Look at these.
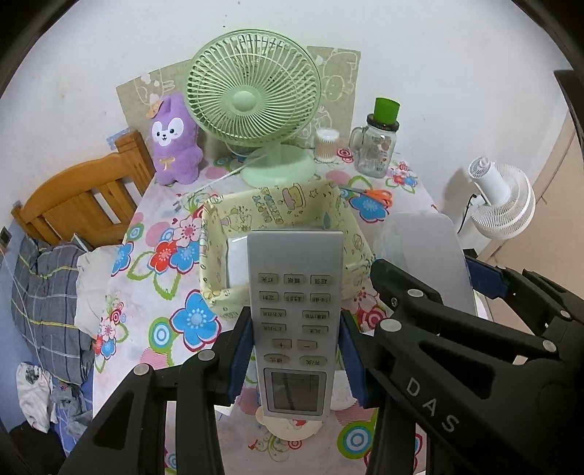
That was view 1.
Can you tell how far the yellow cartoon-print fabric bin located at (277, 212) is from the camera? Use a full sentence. From the viewpoint of this photo, the yellow cartoon-print fabric bin located at (277, 212) is 34.3 cm away.
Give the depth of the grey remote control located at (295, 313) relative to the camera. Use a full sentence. The z-distance from the camera to the grey remote control located at (295, 313) is 10.0 cm.
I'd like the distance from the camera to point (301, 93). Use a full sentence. Seen from the camera, point (301, 93) lies at a depth of 25.6 cm.
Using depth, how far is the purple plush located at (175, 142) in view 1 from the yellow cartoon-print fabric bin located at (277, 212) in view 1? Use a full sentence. The yellow cartoon-print fabric bin located at (277, 212) in view 1 lies at a distance from the purple plush located at (175, 142) in view 1 of about 30.3 cm.
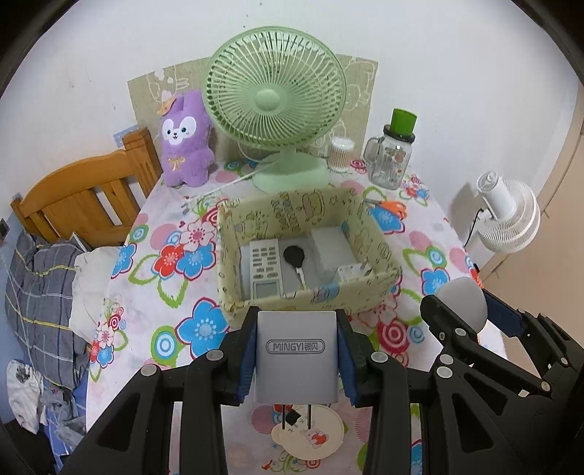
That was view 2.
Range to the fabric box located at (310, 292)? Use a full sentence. Seen from the camera, the fabric box located at (310, 292) lies at a depth of 20.7 cm.
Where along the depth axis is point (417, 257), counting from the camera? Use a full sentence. From where the picture was taken, point (417, 257) is about 35.9 cm away.
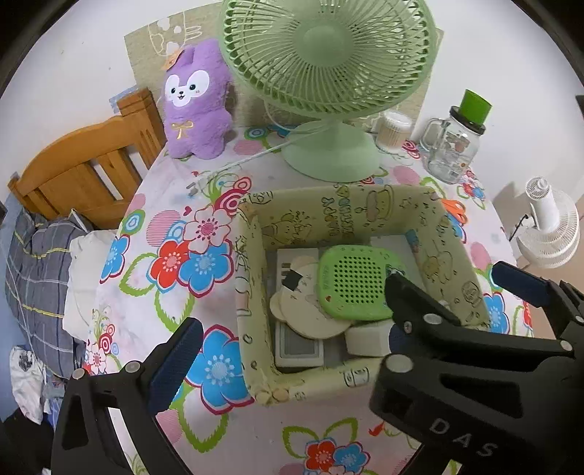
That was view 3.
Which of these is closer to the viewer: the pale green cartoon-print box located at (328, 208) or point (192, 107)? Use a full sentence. Comparing the pale green cartoon-print box located at (328, 208) and point (192, 107), the smaller distance from the camera belongs to the pale green cartoon-print box located at (328, 208).
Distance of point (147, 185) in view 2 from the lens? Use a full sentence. The distance between the lens and point (147, 185) in view 2 is 51.0 cm.
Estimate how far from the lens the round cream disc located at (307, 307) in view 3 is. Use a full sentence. From the look of it, the round cream disc located at (307, 307) in view 3 is 19.5 cm from the camera.
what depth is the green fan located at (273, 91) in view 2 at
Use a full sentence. Relative to the camera, the green fan located at (273, 91) in view 2 sits at a depth of 23.8 cm.
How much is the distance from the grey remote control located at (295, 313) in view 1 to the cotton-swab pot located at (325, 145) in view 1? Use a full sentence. Between the grey remote control located at (295, 313) in view 1 and the cotton-swab pot located at (325, 145) in view 1, the distance is 47.4 cm.
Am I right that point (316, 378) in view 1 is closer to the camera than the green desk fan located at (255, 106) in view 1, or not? Yes
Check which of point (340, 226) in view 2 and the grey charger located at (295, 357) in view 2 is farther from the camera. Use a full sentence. Depth comparison of point (340, 226) in view 2 and the grey charger located at (295, 357) in view 2: the farther is point (340, 226) in view 2.
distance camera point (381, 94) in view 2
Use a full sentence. The image puts point (381, 94) in view 2 at a depth of 41.3 cm.
